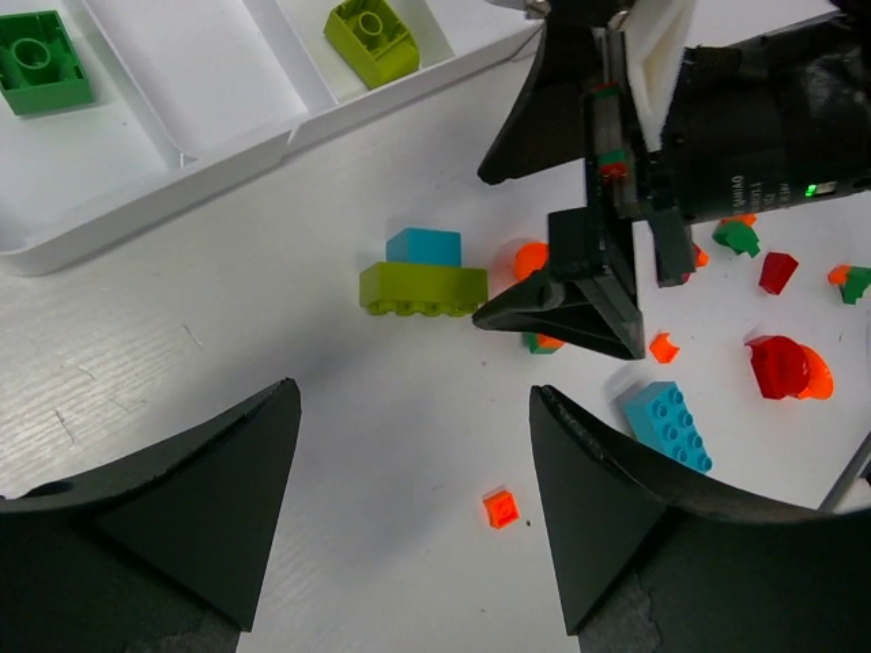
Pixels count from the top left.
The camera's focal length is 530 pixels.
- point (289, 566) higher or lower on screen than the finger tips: Lower.
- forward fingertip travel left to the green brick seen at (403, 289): 10.7 centimetres.
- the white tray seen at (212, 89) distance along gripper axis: 18.2 centimetres.
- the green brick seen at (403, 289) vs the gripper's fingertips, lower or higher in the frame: Higher.
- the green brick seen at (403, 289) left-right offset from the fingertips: Left by 1.1 centimetres.
